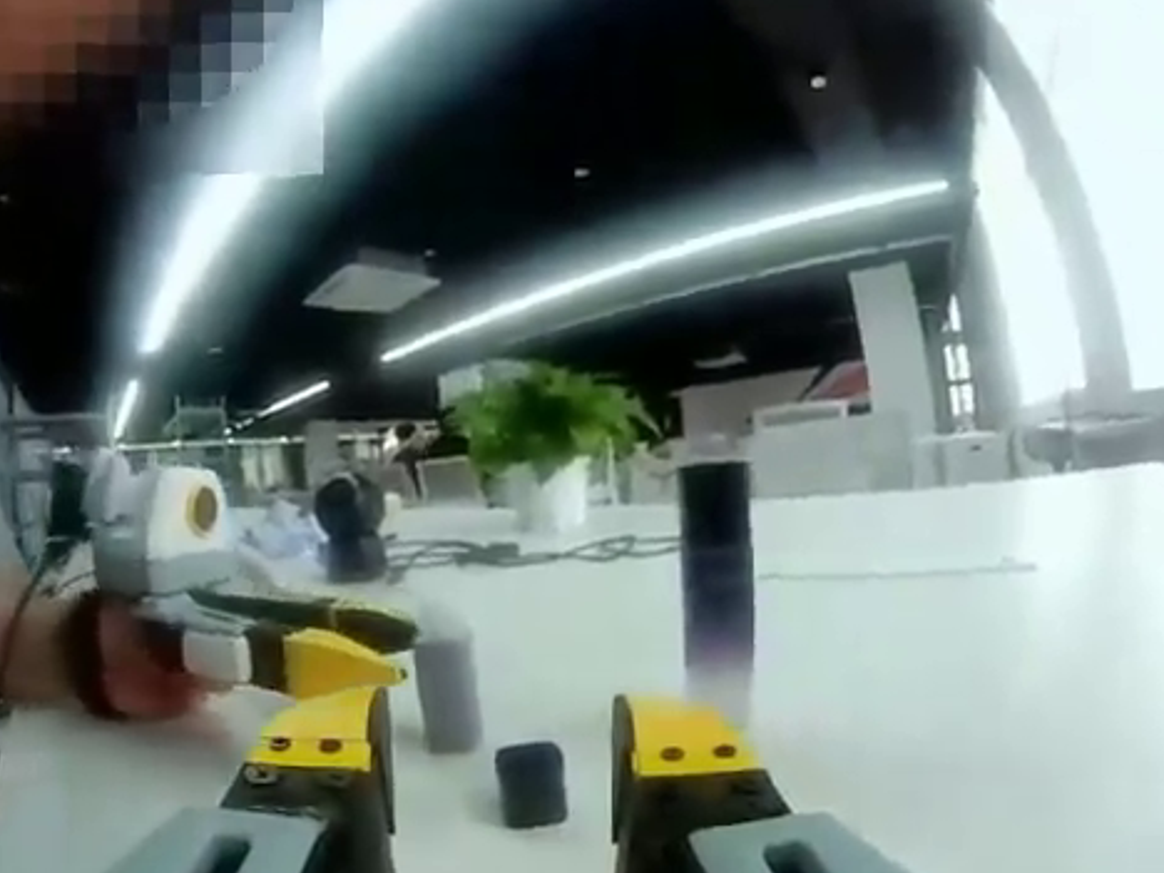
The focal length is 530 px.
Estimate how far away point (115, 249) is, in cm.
277.2
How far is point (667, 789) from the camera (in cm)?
6.9
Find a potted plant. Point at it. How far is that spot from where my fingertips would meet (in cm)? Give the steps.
Where the fingertips would meet: pixel (564, 663), depth ~ 12.8 cm
Potted plant: pixel (535, 426), depth ~ 95.4 cm
Forward = object depth - fingertip depth = 95.4 - 12.8 = 82.6 cm
Right of the fingertips ~ 1.6 cm
Down from the fingertips ~ -9.3 cm
Straight-line distance = sqrt(forward**2 + right**2 + down**2) = sqrt(82.6**2 + 1.6**2 + (-9.3)**2) = 83.1 cm
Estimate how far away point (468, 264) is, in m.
4.313
